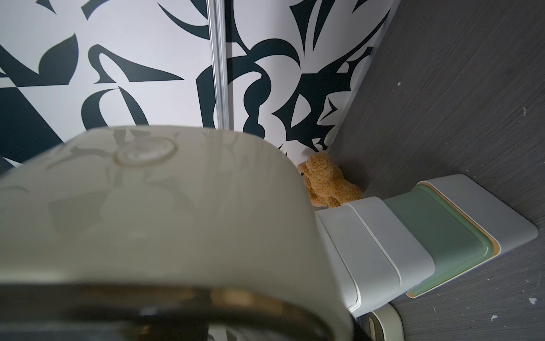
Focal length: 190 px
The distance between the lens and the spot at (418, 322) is 52.1 centimetres.
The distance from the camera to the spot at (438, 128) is 41.1 centimetres.
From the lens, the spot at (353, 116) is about 62.9 centimetres away.
